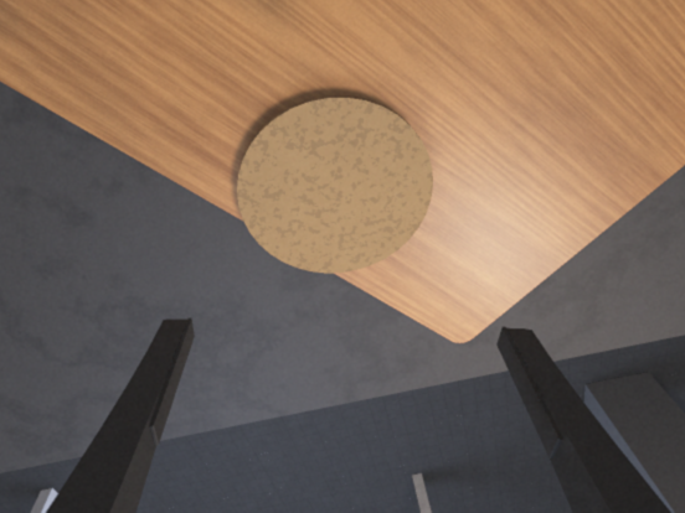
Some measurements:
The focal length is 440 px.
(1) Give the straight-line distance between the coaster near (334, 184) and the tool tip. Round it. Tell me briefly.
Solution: From the fingertips, the distance to the coaster near (334, 184) comes to 3 inches.
